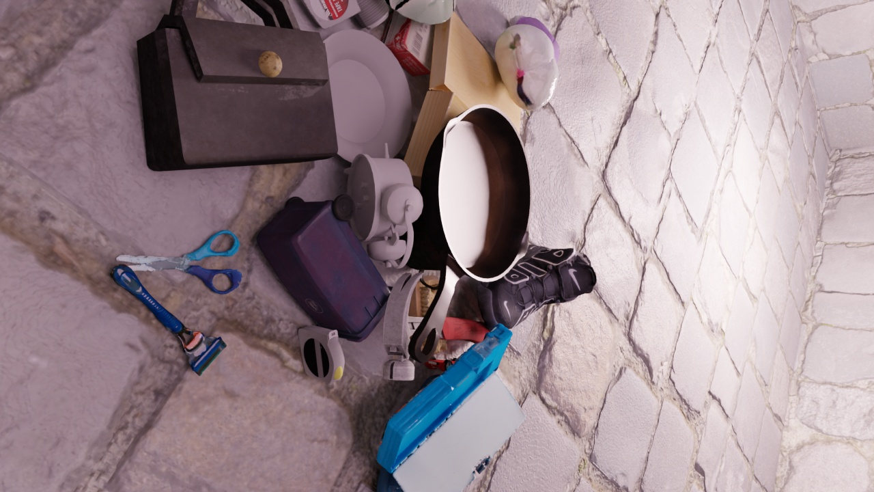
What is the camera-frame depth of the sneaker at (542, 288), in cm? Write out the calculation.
Edges: (479, 310), (589, 259)
Real size across the view: about 18.9 cm
Apparent size = sqrt((589 - 479)^2 + (310 - 259)^2) = 121 px
Focal length: about 630 px
Distance from the camera = focal length * real size / apparent size = 630 * 18.9 / 121 = 98.4 cm
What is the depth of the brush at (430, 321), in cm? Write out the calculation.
Edges: (450, 268), (417, 362)
Real size across the view: about 14.2 cm
Apparent size = sqrt((450 - 417)^2 + (362 - 268)^2) = 100 px
Distance from the camera = focal length * real size / apparent size = 630 * 14.2 / 100 = 89.5 cm
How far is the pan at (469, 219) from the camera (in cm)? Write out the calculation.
Edges: (453, 118), (432, 356)
Real size across the view: about 30.4 cm
Apparent size = sqrt((453 - 432)^2 + (356 - 118)^2) = 239 px
Distance from the camera = focal length * real size / apparent size = 630 * 30.4 / 239 = 80.1 cm
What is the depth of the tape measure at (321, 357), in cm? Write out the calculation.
Edges: (321, 327), (321, 380)
Real size across the view: about 6.2 cm
Apparent size = 380 - 327 = 53 px
Distance from the camera = focal length * real size / apparent size = 630 * 6.2 / 53 = 73.7 cm
